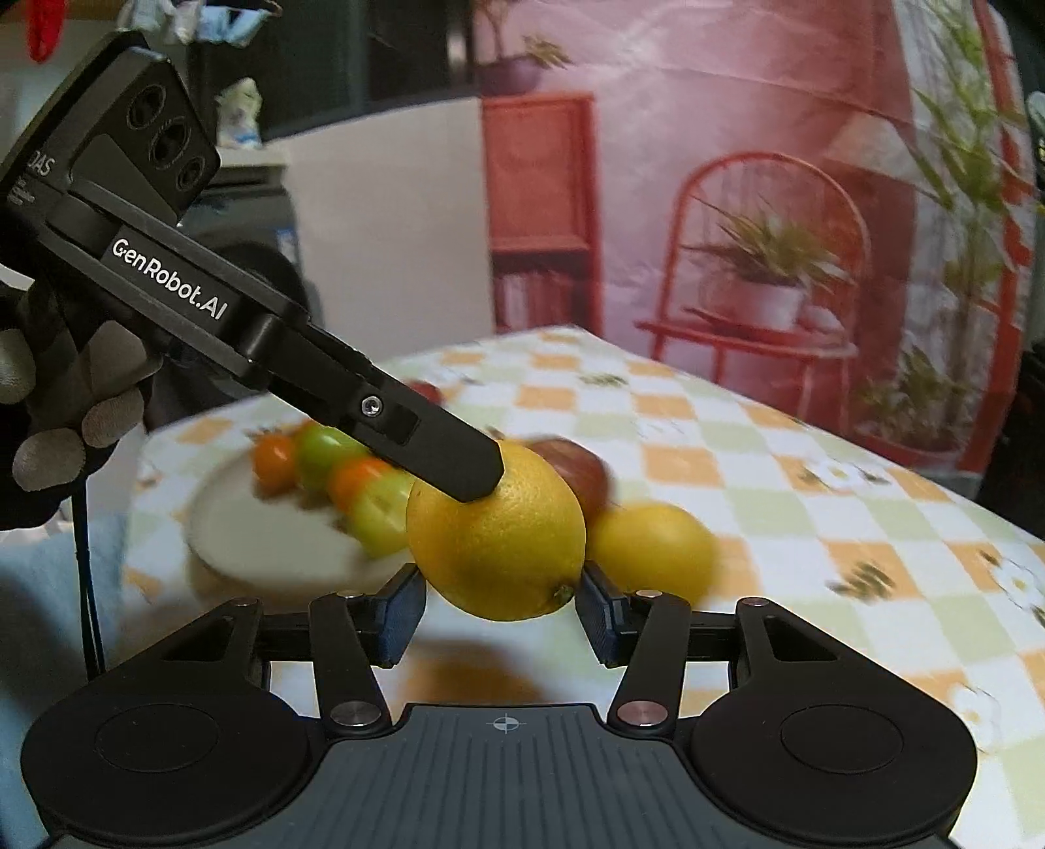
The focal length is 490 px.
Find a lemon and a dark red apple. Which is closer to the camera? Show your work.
Lemon: at (506, 555), depth ≈ 12.3 cm
Dark red apple: at (578, 467), depth ≈ 23.1 cm
Compare the depths: 12.3 < 23.1
Closer: lemon
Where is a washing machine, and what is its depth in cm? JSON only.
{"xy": [241, 216], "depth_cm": 97.4}
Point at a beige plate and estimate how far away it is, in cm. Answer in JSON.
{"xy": [288, 546], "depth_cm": 26.2}
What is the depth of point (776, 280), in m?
0.740
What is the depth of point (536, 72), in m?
0.658
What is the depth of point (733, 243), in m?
0.734
